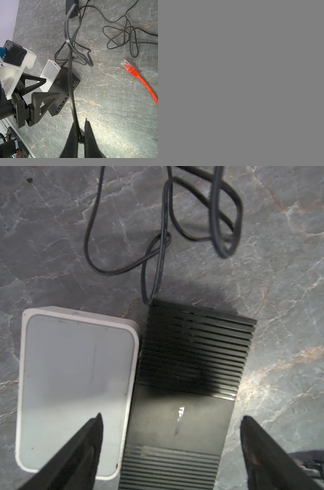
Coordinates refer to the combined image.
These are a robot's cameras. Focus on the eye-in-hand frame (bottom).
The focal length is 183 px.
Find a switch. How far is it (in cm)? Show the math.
Pixel: (187, 359)
Opposite edges: (133, 392), (232, 412)
Size in pixels = √((232 − 133)² + (412 − 392)²) = 101 px
Physical size ≈ 6.6 cm
Depth = focal length × physical size / size in pixels = 183 × 6.6 / 101 = 12.0 cm
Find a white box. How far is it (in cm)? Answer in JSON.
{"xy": [73, 385], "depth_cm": 11.5}
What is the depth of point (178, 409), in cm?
11.7
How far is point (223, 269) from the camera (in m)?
0.13
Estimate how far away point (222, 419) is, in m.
0.12
